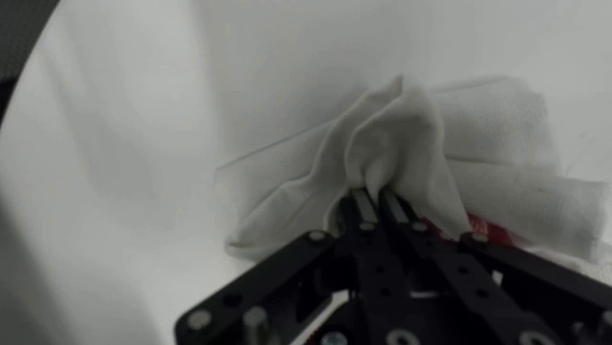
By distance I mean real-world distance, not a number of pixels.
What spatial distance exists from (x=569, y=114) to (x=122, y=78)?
7.93 inches

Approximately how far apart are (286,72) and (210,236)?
4.22 inches

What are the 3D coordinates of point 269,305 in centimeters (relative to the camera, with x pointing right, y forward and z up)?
(-0.9, 9.1, -3.5)

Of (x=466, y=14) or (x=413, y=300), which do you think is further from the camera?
(x=466, y=14)

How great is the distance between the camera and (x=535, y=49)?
0.458 ft

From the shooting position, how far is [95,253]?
226 millimetres

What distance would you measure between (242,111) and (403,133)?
0.248ft

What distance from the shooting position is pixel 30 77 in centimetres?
17.5

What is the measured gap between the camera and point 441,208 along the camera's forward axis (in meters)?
0.153

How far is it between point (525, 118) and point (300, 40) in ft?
0.336

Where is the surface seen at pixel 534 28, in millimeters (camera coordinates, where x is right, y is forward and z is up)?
(89, 136, 56)

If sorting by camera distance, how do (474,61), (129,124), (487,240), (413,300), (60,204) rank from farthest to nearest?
1. (60,204)
2. (129,124)
3. (474,61)
4. (487,240)
5. (413,300)

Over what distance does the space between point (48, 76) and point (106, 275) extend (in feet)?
0.427

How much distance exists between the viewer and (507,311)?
0.266 feet

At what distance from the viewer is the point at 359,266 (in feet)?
0.328

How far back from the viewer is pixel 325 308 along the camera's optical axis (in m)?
0.121

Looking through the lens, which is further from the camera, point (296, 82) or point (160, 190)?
point (160, 190)

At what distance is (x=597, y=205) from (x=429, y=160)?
7.2 cm

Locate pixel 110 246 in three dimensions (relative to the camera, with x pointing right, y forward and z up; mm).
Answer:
(-123, 221, -46)

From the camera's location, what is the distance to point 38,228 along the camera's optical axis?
22.3 cm

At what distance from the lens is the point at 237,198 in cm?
18.7

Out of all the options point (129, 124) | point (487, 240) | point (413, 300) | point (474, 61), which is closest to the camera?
point (413, 300)

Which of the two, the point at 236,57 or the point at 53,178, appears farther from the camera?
the point at 53,178
